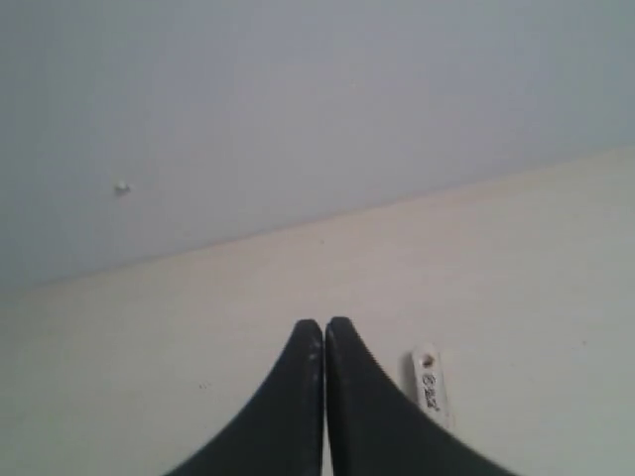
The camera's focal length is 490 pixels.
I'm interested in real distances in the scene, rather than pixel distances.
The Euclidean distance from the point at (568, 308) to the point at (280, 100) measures 40.1 cm.
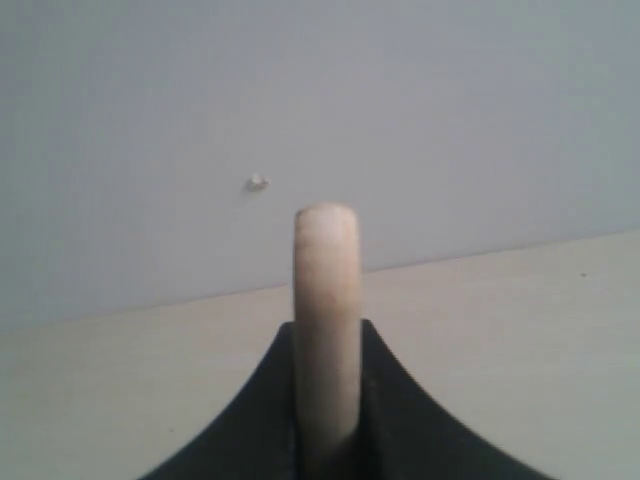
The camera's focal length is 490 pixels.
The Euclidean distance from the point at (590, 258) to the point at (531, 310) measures 8.9 cm.
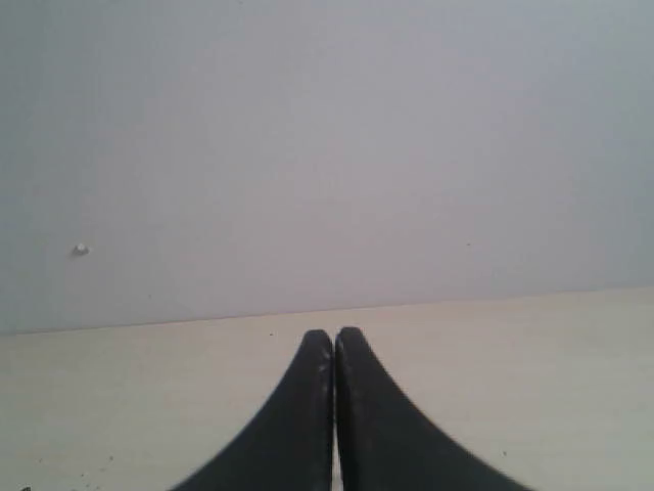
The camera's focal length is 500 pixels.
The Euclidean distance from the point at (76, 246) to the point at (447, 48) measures 57.6 cm.
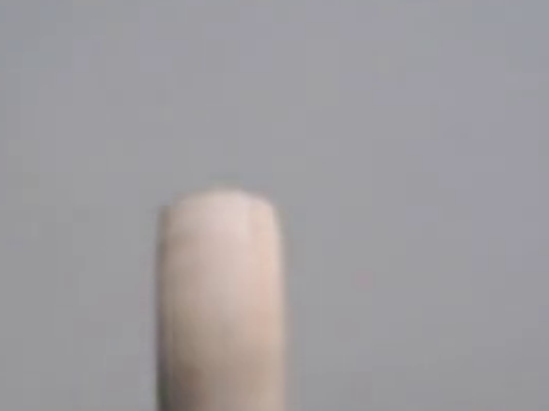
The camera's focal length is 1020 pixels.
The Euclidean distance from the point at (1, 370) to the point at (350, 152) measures 24.7 cm.
